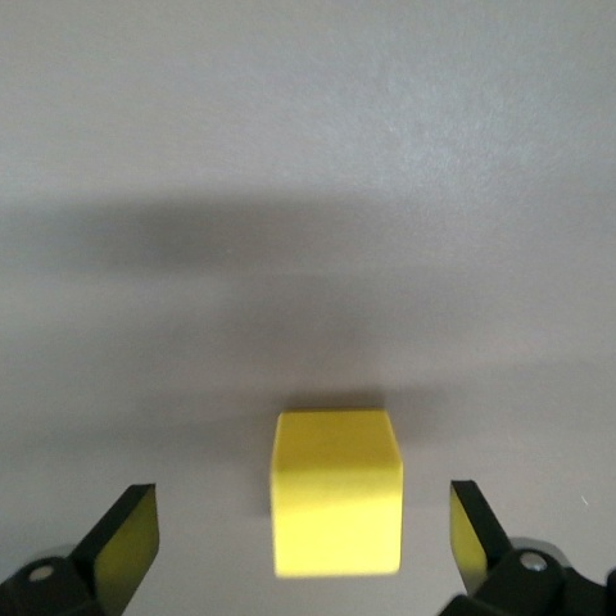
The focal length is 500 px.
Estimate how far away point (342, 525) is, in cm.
18.5
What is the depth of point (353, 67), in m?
0.191
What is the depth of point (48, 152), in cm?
19.4
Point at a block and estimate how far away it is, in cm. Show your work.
Pixel: (336, 488)
Edge pixels: (336, 408), (336, 576)
Apparent size = 576 - 408 = 168 px
Actual size: about 6.7 cm
Depth = focal length * actual size / apparent size = 500 * 6.7 / 168 = 19.9 cm
